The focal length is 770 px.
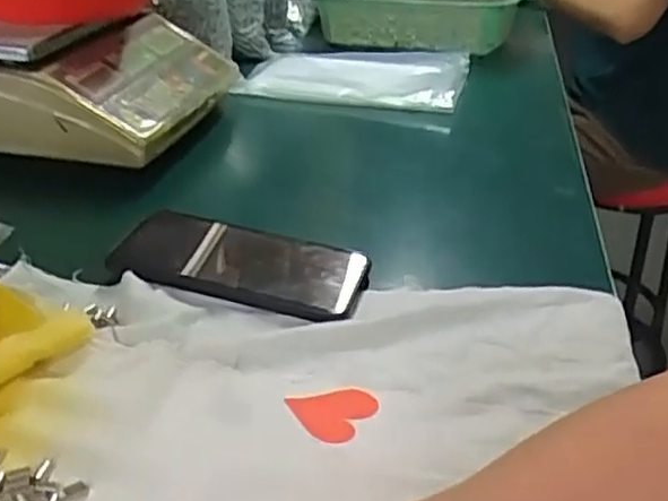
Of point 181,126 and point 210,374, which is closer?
point 210,374

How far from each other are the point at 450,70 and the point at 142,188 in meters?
0.416

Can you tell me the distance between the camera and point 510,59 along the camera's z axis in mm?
1084

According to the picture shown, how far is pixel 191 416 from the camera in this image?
14.89 inches

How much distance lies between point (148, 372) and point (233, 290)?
0.093 metres

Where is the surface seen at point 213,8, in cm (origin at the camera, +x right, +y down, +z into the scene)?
(-13.6, -27.2, 85.7)

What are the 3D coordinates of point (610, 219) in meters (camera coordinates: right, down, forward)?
(0.523, -0.058, 1.462)

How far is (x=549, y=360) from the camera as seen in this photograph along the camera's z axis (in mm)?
440

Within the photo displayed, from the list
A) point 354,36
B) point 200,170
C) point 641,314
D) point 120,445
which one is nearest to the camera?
point 120,445

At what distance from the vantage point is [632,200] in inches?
57.52

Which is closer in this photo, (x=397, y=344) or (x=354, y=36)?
(x=397, y=344)

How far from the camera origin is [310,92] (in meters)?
0.865

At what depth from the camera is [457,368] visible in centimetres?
43.4

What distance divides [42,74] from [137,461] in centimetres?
36.7

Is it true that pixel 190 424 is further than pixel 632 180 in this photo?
No

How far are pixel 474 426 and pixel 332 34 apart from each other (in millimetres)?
785

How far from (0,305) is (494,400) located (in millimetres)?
267

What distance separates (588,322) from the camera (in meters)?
0.479

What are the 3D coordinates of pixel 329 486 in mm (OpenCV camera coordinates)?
(-2, 106, 347)

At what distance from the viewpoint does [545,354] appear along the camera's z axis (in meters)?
0.445

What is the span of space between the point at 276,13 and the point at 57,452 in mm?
838

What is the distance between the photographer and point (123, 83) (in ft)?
2.143

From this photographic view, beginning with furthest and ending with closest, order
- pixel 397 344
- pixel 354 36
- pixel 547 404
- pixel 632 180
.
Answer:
pixel 632 180, pixel 354 36, pixel 397 344, pixel 547 404
